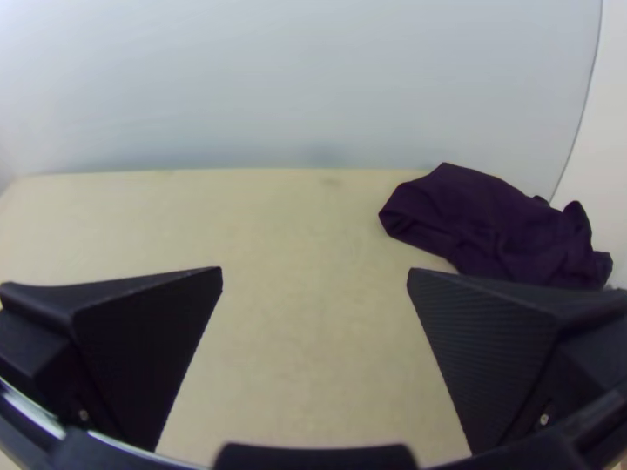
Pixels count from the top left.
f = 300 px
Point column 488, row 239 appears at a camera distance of 304 mm.
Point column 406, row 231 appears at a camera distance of 365 mm.
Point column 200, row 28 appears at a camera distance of 371 mm.
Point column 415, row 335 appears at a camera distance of 273 mm.
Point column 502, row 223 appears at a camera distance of 312 mm.
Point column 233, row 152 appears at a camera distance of 528 mm.
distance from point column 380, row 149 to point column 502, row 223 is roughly 277 mm
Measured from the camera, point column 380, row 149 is 522 mm away.
